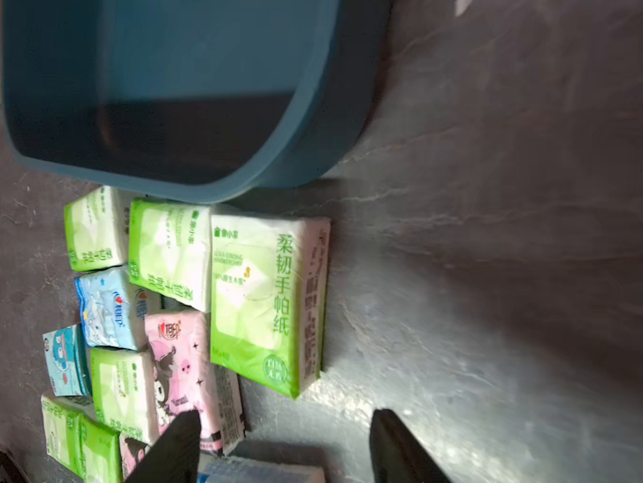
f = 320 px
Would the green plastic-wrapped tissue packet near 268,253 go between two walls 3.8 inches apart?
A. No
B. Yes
B. Yes
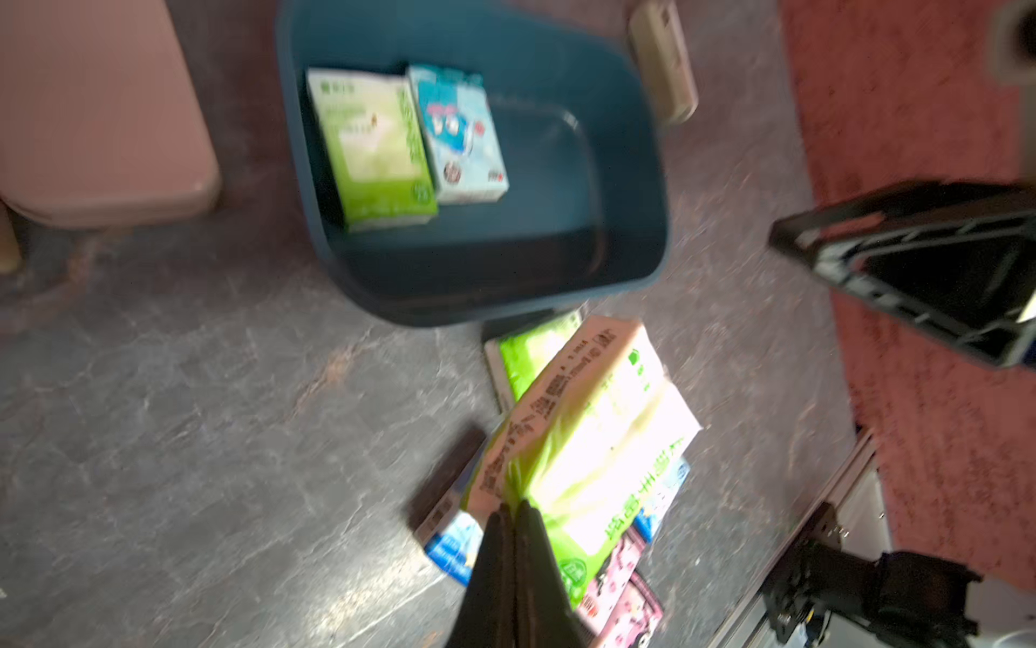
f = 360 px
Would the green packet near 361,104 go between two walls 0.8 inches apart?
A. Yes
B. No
B. No
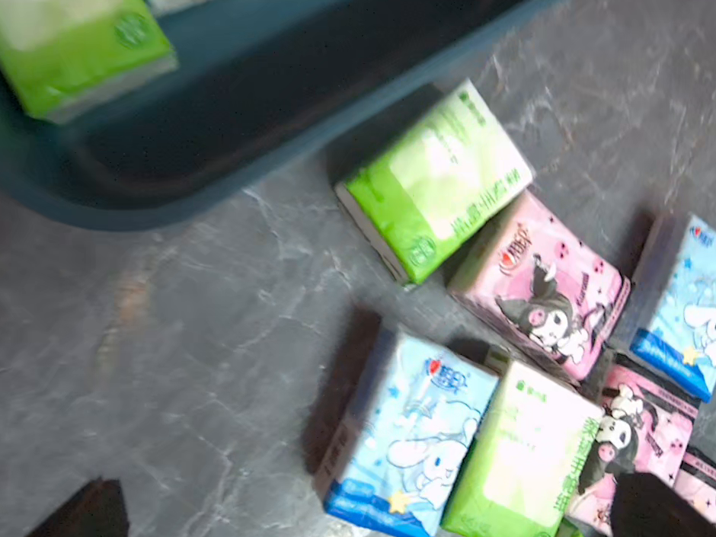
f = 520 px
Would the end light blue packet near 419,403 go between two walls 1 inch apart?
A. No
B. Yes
A. No
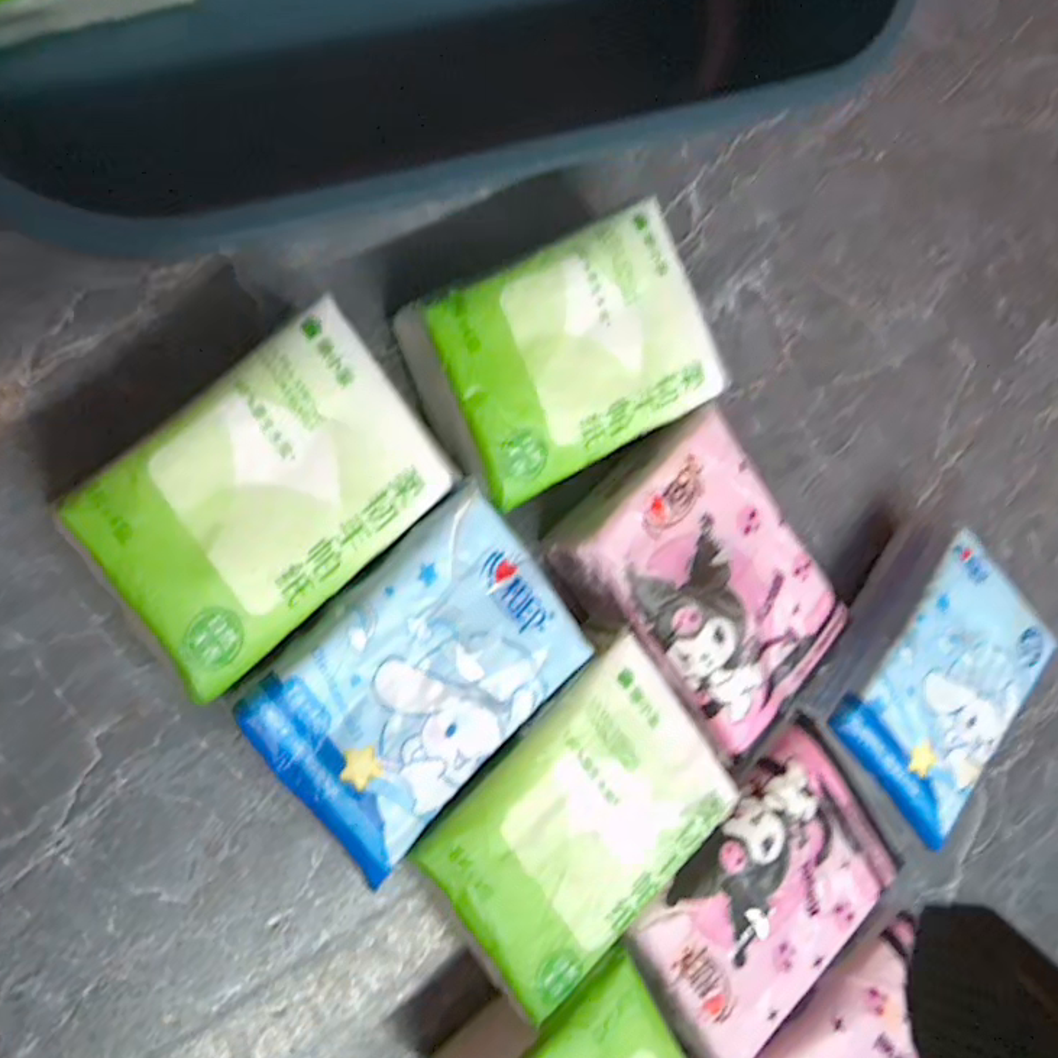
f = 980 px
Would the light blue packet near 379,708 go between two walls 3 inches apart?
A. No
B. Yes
B. Yes
